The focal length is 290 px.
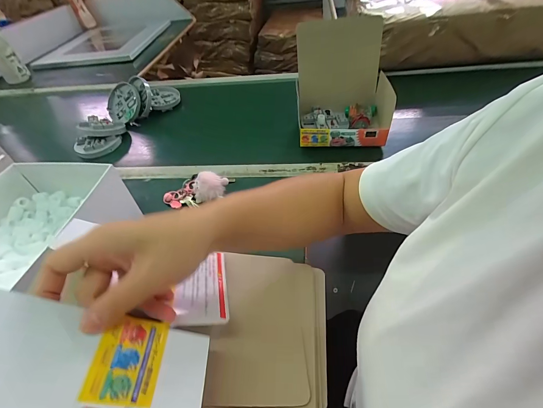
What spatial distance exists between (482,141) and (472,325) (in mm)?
126

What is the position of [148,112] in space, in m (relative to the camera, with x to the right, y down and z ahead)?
(-0.326, -0.244, 0.778)

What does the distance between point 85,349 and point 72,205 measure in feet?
1.172

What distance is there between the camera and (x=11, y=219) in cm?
45.0

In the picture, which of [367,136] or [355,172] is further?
[367,136]

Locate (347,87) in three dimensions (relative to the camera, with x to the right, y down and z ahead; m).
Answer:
(0.210, -0.322, 0.810)

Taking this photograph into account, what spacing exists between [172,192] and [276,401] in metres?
0.387

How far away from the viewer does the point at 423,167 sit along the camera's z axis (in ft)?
0.847

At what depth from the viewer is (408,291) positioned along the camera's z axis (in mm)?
221

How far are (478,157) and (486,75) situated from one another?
79.7cm

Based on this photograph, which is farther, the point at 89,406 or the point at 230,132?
the point at 230,132

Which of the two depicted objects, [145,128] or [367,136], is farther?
[145,128]

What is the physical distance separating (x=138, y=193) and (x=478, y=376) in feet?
1.815

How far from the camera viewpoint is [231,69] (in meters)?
2.266

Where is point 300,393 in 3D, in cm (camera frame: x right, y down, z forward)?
(2.8, 18.6, 28.9)

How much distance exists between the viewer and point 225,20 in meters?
2.091

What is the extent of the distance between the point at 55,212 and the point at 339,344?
523 millimetres

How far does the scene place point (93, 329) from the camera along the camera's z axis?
0.210 meters

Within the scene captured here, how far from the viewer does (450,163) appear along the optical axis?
0.232m

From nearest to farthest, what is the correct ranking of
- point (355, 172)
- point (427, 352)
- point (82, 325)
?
point (427, 352)
point (82, 325)
point (355, 172)

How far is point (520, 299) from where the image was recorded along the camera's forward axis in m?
0.160

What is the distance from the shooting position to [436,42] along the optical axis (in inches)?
29.38

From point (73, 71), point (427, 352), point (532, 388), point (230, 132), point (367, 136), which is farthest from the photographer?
point (73, 71)
